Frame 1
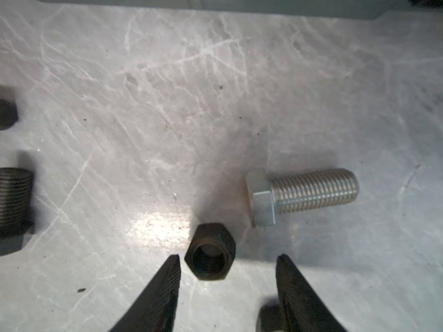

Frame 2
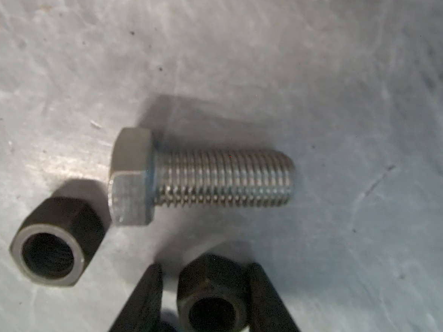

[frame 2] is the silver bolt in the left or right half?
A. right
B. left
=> B
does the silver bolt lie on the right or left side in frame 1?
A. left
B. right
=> B
